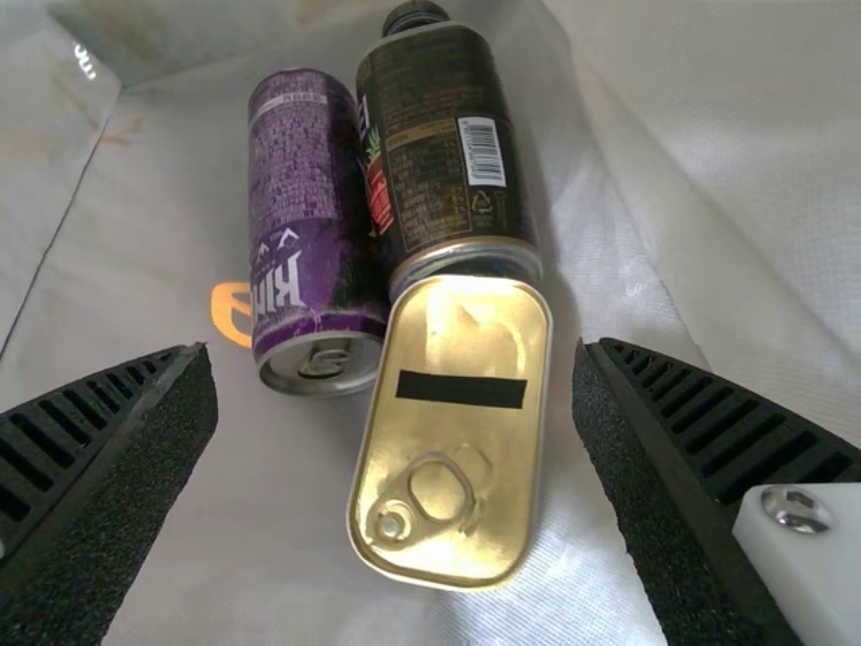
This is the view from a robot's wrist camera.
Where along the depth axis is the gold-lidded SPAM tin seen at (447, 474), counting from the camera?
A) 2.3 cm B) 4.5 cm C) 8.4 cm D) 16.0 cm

D)

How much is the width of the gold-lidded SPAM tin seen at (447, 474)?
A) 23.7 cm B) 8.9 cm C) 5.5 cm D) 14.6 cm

C)

